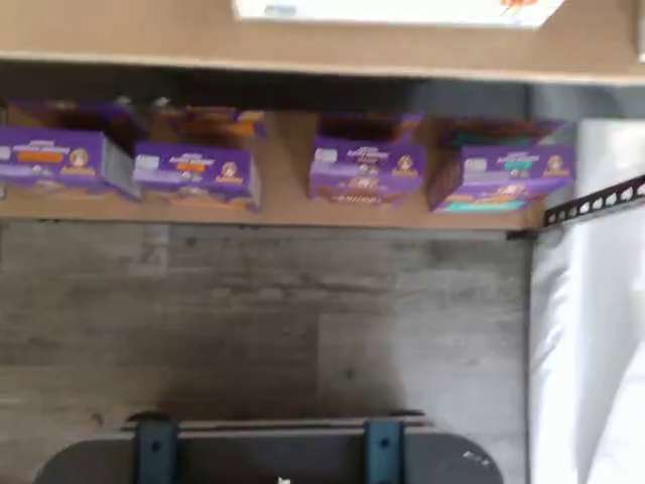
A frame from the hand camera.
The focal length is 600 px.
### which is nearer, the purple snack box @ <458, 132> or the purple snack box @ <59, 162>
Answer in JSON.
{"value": "purple snack box @ <59, 162>"}

